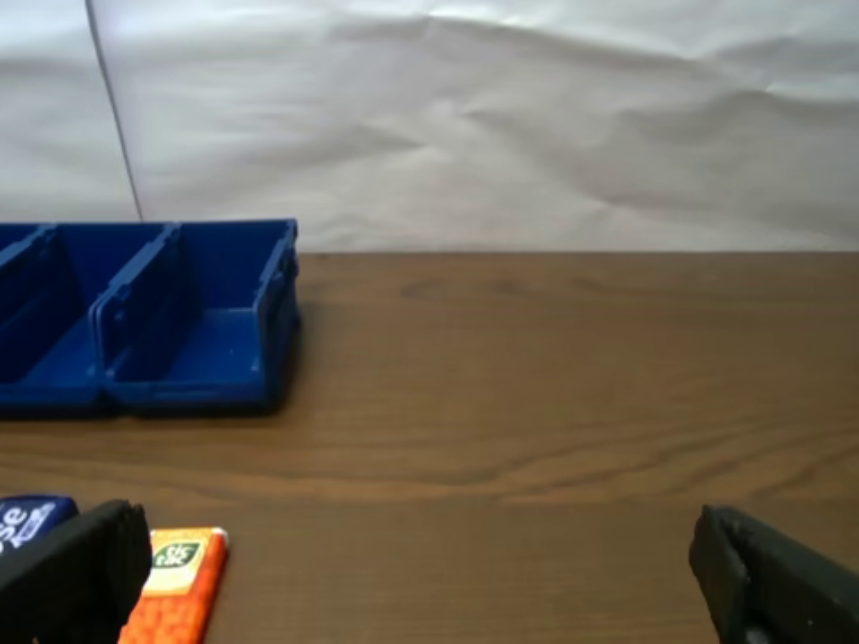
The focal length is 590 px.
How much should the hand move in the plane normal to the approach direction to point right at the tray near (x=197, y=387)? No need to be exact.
15 cm left; 13 cm down
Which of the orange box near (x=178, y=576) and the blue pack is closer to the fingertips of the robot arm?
the orange box
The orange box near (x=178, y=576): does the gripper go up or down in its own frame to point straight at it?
down
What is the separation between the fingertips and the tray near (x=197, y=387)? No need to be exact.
approximately 30 cm
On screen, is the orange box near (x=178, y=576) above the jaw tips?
no
